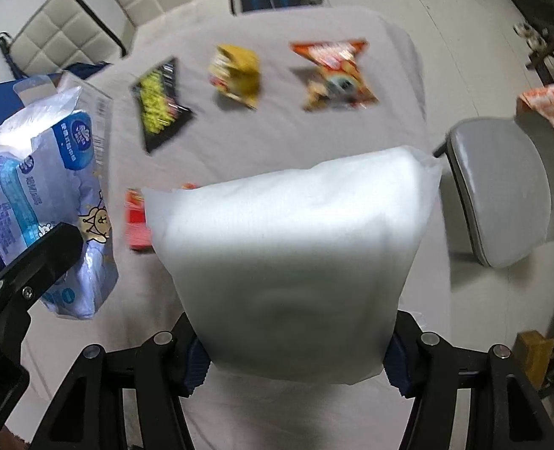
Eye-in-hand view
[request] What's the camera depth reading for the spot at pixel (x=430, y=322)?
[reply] The camera is 0.245 m from the spot at pixel (x=430, y=322).
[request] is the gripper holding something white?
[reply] yes, there's a white object held between its black fingers.
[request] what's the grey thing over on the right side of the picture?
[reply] it's a chair with a grey padded seat.
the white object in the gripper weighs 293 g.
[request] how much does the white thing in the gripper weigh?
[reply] 293 g
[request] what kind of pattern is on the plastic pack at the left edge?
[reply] it has blue and white printed designs on shiny, crinkly plastic.
